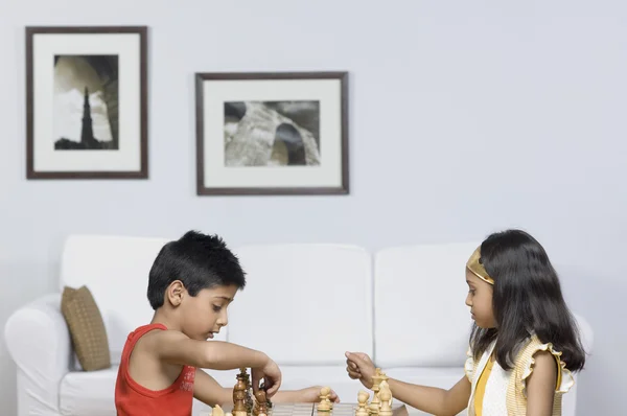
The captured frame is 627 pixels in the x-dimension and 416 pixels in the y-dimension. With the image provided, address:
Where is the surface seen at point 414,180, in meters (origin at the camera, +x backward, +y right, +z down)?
(-4.80, 0.50, -0.14)

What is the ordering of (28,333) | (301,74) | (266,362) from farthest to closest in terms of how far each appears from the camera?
(301,74) → (28,333) → (266,362)

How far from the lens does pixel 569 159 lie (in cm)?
478

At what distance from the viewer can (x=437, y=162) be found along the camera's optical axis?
480 centimetres

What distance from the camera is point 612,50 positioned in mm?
4766

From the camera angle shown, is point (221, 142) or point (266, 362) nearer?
point (266, 362)

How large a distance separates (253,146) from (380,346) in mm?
1188

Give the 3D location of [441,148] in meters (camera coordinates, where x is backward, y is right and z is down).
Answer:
(-4.79, 0.64, -0.29)

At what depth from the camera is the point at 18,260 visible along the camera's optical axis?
485 cm

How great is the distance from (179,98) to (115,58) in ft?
1.23

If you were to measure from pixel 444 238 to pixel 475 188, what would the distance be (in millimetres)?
293

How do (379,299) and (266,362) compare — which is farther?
(379,299)

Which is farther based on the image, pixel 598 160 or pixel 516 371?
pixel 598 160

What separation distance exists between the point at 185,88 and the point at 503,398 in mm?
2919

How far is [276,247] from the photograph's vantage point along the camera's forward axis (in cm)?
454

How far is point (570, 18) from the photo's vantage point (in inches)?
187

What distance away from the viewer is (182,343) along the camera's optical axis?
213 cm

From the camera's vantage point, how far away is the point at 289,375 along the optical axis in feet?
13.4

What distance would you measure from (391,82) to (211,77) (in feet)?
2.93

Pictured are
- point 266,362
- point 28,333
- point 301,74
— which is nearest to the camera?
point 266,362

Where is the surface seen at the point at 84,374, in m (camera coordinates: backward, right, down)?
(-4.03, -0.96, 0.70)

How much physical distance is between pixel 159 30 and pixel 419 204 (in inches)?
61.5

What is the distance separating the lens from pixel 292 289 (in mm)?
4488
